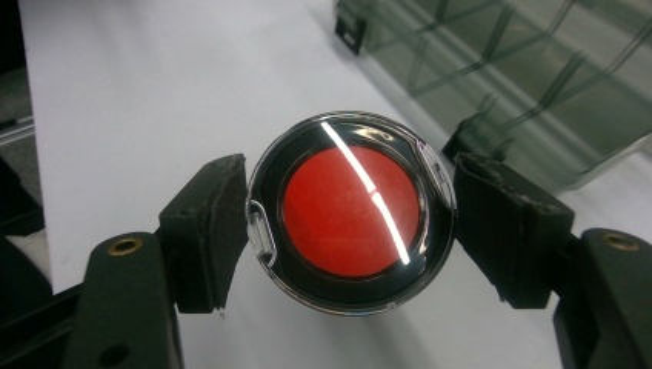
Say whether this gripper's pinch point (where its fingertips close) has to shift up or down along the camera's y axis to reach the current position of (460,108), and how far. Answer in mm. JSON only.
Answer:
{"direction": "up", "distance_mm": 45}

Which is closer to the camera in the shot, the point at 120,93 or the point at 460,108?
the point at 460,108

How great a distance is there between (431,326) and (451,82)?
115mm

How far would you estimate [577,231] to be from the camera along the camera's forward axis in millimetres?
161

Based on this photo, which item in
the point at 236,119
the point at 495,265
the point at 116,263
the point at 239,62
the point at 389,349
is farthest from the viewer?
the point at 239,62

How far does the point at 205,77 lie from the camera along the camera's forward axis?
8.67 inches

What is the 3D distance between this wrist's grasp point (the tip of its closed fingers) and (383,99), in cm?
11.5

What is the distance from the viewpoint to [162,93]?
214mm

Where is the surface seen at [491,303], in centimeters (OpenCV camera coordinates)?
(7.2, 5.2, 14.4)

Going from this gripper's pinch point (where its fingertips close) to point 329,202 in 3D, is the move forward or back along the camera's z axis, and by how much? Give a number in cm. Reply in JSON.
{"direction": "back", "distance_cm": 2.4}

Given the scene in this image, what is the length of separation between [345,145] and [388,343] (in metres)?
0.09

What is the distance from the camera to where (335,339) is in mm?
137

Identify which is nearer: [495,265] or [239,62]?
[495,265]

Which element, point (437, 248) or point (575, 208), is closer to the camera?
point (437, 248)

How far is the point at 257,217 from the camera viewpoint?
0.09 m

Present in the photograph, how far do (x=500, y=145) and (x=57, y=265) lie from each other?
0.21 metres

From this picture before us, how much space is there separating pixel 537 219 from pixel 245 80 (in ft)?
0.63

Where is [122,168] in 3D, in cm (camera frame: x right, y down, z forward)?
(-11.2, -0.9, 18.4)

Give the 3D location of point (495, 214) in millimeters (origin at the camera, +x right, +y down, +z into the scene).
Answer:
(41, 7, 81)

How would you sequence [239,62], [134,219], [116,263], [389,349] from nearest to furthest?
[116,263]
[389,349]
[134,219]
[239,62]

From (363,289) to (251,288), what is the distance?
0.08 meters

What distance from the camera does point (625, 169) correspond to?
7.05 inches

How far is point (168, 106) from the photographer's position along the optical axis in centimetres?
20.7

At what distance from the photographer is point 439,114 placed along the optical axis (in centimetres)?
18.7

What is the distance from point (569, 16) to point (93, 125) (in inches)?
12.38

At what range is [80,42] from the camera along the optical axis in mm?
243

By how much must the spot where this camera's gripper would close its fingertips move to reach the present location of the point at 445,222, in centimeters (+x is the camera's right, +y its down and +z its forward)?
(2.3, 0.4, -2.3)
